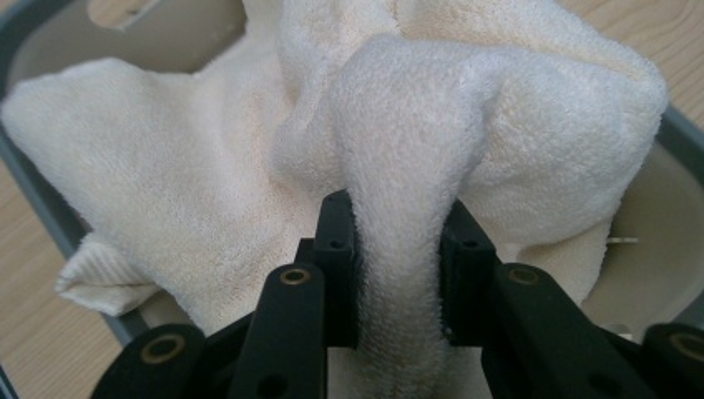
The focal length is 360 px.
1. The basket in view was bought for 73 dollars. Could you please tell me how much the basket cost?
The basket cost 73 dollars.
2. Distance of the point at x=620, y=172 from camera < 5 cm? Write 1 for yes and 0 for no.
0
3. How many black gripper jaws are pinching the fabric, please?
Two jaws
4. Is the distance from the camera to the towel located at x=206, y=167 greater than the distance to the point at x=650, y=85? Write 1 for yes and 0 for no.
1
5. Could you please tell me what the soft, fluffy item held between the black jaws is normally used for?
Drying or wiping things
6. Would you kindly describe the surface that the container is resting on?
It is resting on a light brown surface with a wood-grain look.
